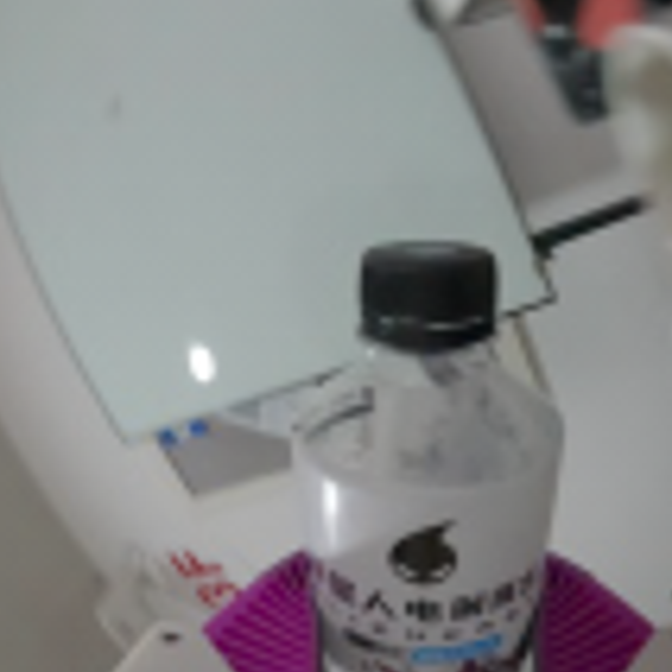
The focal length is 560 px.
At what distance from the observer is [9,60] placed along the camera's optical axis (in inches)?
33.91

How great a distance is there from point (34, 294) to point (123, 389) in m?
0.651

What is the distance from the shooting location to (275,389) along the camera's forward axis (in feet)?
2.969

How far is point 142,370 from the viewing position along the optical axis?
1.007 meters

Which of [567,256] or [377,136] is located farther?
[567,256]

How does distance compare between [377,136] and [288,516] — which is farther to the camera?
[288,516]

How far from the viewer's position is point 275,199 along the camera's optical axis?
77.4 cm

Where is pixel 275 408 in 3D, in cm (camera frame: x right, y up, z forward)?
(-15.1, -17.7, 135.4)

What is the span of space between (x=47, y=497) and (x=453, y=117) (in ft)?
6.133

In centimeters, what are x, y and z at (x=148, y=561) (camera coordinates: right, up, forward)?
(-67.5, -76.8, 173.9)

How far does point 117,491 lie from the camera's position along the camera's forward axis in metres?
1.643

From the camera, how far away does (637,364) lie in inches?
44.31

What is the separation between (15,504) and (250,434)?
3.356 feet

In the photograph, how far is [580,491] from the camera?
1.268m

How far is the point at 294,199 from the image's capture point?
763 mm

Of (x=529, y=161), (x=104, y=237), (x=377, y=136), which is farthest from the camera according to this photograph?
(x=529, y=161)

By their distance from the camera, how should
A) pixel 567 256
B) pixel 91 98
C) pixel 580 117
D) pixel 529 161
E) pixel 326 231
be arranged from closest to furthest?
1. pixel 580 117
2. pixel 326 231
3. pixel 91 98
4. pixel 529 161
5. pixel 567 256

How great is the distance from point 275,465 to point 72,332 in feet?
2.092

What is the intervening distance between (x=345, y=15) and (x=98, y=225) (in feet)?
1.823

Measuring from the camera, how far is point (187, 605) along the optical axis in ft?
5.846

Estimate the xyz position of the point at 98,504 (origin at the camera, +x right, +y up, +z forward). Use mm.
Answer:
(-823, -556, 1695)

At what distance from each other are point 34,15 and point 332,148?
700 millimetres

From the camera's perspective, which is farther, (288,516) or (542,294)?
(288,516)
